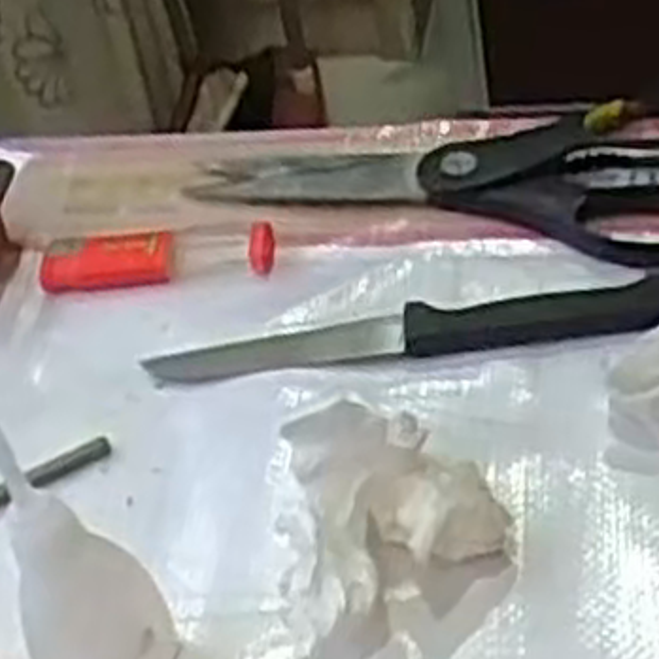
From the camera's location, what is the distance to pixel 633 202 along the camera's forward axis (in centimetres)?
51.6

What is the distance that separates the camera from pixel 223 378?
19.00 inches

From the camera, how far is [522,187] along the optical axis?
53.0 centimetres

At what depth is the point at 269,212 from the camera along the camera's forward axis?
549 millimetres

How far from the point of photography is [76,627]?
0.373 meters

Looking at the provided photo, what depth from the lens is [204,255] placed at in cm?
52.8

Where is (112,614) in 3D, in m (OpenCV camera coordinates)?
(-0.056, 0.073, 0.379)

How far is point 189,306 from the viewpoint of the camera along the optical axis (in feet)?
1.672

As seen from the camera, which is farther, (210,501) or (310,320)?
(310,320)

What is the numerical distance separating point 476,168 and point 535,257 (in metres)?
0.052

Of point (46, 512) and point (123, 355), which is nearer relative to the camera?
point (46, 512)

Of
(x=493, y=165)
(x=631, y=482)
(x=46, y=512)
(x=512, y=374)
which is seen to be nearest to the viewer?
(x=46, y=512)

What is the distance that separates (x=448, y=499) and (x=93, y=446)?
0.133m

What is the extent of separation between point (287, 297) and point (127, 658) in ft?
0.537

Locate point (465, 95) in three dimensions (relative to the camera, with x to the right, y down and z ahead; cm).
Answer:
(25.0, -43.2, 262.8)

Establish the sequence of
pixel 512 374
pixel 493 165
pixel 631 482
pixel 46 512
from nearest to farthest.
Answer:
pixel 46 512
pixel 631 482
pixel 512 374
pixel 493 165

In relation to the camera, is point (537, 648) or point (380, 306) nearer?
point (537, 648)

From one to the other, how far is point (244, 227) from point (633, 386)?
0.174m

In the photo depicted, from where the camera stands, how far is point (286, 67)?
2.168 metres

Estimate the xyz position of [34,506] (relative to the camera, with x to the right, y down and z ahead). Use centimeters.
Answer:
(-7.1, 4.3, 35.9)

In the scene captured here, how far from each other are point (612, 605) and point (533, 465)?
0.058 meters

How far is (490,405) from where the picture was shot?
0.458 meters

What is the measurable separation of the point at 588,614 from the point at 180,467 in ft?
0.458
